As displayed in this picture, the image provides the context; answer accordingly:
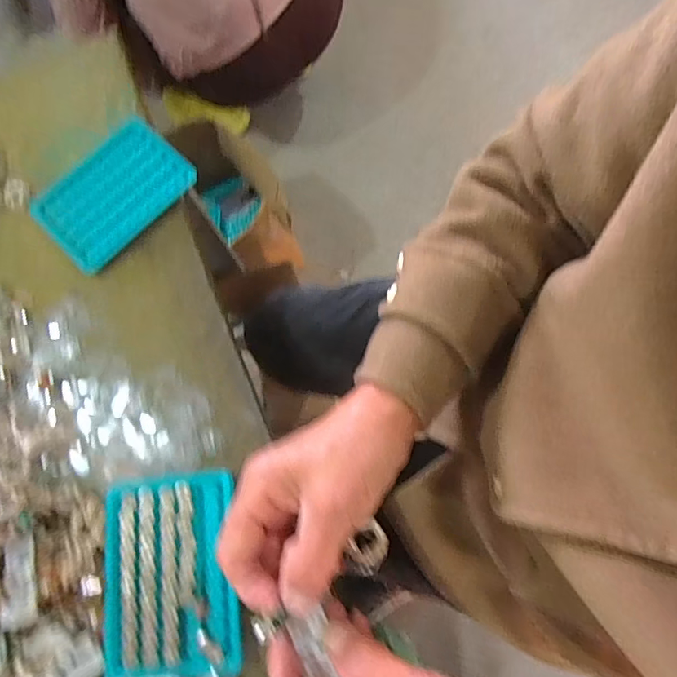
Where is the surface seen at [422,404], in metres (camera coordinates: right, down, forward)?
(0.046, 0.036, 0.248)

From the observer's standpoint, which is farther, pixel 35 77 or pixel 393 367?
pixel 35 77

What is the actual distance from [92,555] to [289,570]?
19.3 centimetres

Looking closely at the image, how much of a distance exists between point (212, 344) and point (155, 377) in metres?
0.054

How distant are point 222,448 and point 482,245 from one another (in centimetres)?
23.9

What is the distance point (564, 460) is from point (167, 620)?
0.916 feet

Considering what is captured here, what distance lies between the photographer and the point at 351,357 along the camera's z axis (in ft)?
1.437

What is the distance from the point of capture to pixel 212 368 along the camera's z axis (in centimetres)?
37.5

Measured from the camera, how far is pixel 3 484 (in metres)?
0.327

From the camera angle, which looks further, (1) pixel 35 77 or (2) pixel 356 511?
(1) pixel 35 77

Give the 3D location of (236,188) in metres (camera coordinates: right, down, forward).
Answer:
(-0.230, -0.339, 1.033)

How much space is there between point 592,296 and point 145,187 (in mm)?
374

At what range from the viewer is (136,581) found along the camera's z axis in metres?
0.321

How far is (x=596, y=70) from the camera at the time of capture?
23.4 cm

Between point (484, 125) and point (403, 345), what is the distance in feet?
4.159

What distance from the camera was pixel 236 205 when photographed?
104.6cm

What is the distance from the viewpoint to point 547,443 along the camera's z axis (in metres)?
0.239

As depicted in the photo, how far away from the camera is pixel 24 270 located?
1.337 ft

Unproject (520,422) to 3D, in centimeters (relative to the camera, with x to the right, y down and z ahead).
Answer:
(10.1, 4.7, 25.2)

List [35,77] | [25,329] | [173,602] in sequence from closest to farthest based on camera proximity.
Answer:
1. [173,602]
2. [25,329]
3. [35,77]

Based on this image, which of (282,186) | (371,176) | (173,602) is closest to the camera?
(173,602)

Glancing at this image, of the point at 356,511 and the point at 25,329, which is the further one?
the point at 25,329

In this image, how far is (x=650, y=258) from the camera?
173 mm
